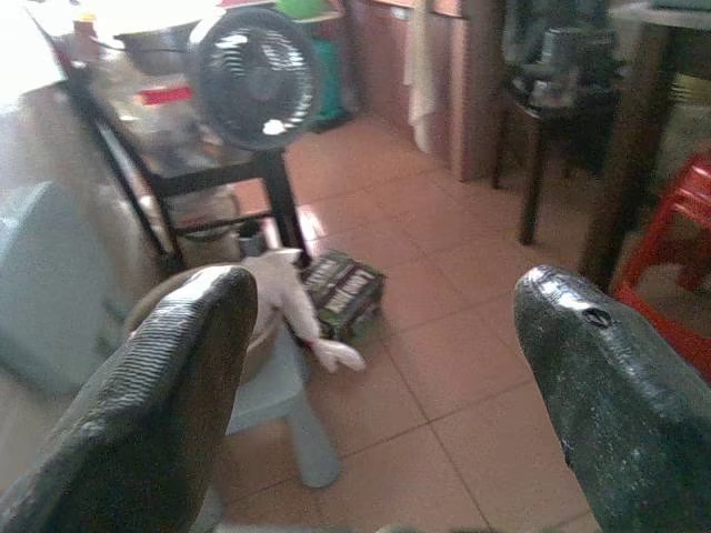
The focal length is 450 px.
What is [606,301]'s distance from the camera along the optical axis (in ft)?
0.251

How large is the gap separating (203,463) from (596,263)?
4.010 ft

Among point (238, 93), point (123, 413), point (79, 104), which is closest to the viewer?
point (123, 413)

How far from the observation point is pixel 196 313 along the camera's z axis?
72mm

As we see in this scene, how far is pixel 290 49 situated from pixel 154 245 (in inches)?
26.26

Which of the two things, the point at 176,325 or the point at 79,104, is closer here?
the point at 176,325

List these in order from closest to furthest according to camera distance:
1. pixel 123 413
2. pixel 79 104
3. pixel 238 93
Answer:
pixel 123 413 < pixel 238 93 < pixel 79 104

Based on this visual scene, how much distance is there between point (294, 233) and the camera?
53.45 inches

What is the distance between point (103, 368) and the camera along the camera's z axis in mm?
64

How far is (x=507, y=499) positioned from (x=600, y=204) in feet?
2.213

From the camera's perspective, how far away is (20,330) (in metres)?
0.523

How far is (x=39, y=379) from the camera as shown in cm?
54.1

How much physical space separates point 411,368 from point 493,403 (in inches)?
8.00

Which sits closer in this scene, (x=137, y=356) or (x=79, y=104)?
(x=137, y=356)

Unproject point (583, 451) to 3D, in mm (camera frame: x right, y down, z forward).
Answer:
(37, 30, 73)

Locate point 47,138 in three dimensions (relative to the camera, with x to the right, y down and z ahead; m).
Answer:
(-0.576, -0.233, 0.840)

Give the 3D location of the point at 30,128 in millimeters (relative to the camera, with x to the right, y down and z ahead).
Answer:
(-576, -239, 797)

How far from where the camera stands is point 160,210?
4.019ft

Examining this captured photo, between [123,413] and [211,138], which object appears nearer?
[123,413]

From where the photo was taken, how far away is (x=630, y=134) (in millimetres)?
931

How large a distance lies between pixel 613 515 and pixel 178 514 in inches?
2.50

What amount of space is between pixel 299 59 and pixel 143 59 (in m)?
0.432

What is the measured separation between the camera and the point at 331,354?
882mm
